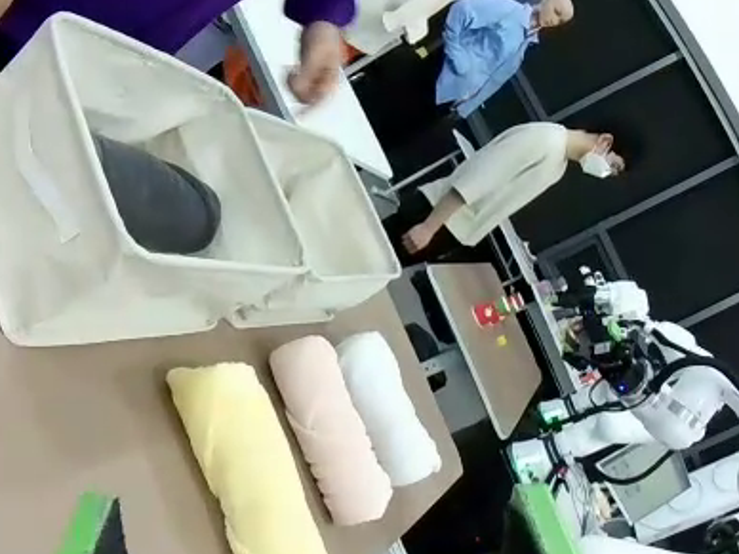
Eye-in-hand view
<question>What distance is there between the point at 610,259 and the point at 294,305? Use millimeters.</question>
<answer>Best guess: 3548 mm.</answer>
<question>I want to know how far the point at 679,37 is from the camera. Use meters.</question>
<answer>Roughly 3.649 m.</answer>
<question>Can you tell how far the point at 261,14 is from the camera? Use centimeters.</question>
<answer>Approximately 142.4 cm.</answer>
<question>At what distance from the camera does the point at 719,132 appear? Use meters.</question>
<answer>The camera is 3.633 m from the point at 719,132.</answer>
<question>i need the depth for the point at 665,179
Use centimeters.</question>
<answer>The point at 665,179 sits about 379.8 cm away.</answer>
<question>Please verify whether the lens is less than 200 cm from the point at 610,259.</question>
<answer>no</answer>
